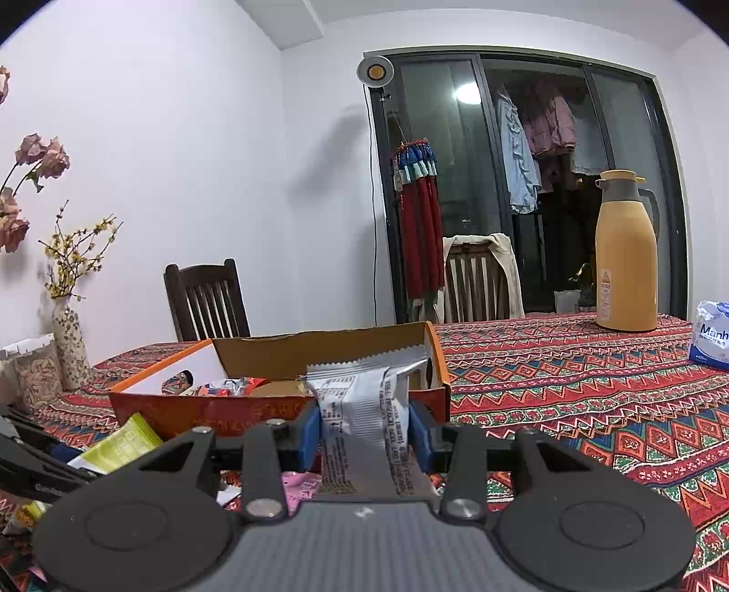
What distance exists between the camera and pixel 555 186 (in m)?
2.810

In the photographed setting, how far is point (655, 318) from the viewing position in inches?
18.81

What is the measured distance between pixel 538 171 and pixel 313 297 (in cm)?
222.7

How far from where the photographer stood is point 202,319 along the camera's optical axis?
1.090 m

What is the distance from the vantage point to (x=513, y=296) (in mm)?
1585

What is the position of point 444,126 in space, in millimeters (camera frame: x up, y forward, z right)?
(1327, 1900, 519)

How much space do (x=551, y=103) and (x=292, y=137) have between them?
6.990 ft

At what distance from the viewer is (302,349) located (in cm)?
46.7

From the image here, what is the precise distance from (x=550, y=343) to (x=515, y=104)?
2.813m

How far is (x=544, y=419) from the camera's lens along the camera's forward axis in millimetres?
285

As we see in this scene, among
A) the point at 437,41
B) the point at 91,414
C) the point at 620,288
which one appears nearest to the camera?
the point at 91,414

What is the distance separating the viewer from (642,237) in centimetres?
44.9

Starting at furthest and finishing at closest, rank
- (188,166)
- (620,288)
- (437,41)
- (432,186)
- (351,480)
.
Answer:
(437,41)
(432,186)
(188,166)
(620,288)
(351,480)

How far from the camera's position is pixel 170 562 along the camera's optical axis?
0.119 ft

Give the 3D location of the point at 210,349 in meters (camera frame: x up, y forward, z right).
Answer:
(-0.031, 0.474, -0.234)

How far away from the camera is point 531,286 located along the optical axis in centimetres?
317.8

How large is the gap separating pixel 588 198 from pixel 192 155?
12.271 ft

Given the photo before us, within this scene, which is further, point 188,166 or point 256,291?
point 256,291

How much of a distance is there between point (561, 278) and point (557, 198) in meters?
0.881

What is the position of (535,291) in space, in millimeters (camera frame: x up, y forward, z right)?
(398, 3260, 1789)

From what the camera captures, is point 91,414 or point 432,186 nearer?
point 91,414

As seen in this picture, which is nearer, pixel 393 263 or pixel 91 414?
pixel 91 414

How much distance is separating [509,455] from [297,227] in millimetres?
2090
